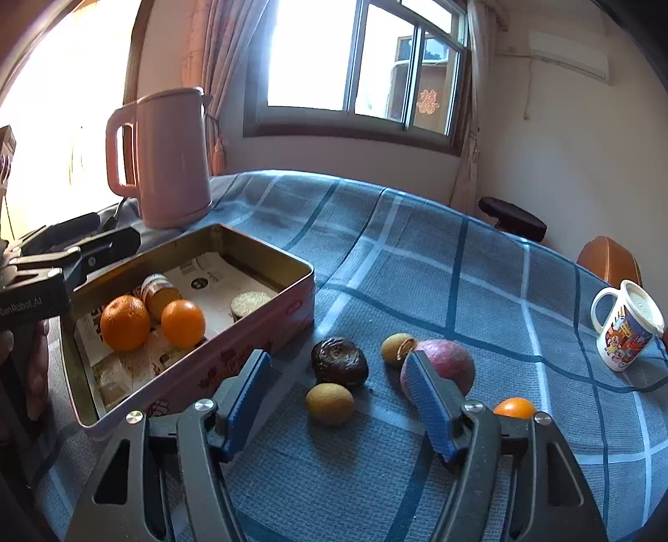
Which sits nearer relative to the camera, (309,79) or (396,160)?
(309,79)

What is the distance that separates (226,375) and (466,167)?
2.392 meters

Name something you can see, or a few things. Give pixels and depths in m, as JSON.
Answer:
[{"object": "tin", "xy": [234, 346], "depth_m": 0.142}, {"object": "desk", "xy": [417, 259], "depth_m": 0.303}, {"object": "brown fruit", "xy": [329, 403], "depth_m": 0.135}]

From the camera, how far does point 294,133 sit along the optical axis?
3.515 feet

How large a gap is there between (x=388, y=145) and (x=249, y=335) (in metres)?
1.629

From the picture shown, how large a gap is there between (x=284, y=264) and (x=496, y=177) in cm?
249.3

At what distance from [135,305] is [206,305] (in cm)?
7.0

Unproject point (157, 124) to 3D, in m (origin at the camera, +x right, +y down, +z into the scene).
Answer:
(-0.271, -0.245, 0.255)

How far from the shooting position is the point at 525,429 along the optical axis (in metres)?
0.061

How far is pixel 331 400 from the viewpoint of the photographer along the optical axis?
0.447 ft

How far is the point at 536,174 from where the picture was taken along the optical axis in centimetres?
157.3

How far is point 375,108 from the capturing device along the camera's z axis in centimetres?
133.6

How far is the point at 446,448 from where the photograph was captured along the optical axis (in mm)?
63

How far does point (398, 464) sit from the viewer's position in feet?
0.404

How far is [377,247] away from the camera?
0.316 meters

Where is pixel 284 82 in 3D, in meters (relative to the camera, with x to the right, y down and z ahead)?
(-0.260, -1.015, 0.948)

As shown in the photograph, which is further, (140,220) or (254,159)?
(254,159)

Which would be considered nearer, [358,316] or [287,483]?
[287,483]
